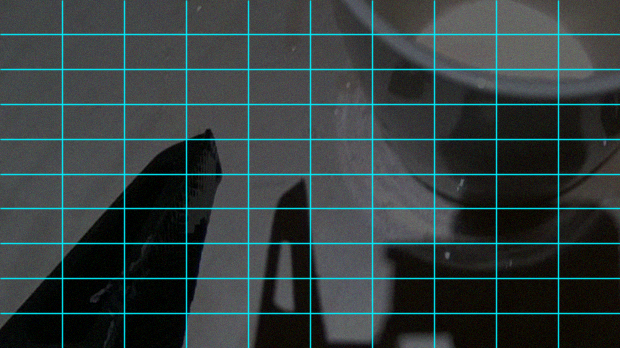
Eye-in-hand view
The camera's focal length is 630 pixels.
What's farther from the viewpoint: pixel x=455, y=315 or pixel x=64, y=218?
Pixel x=64, y=218 is farther.

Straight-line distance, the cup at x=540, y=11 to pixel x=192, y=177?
About 11.9 cm.

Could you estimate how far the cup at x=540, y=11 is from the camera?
It's roughly 17.5 cm from the lens.

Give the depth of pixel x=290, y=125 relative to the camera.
About 19.8 cm from the camera.

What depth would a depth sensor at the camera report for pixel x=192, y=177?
Close to 10.9 cm.

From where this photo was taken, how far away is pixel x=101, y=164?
Estimated at 20.2 cm.

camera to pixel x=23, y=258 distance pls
Depth: 19.8 cm.

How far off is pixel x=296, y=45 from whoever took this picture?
The camera is 20.5 cm from pixel x=296, y=45.

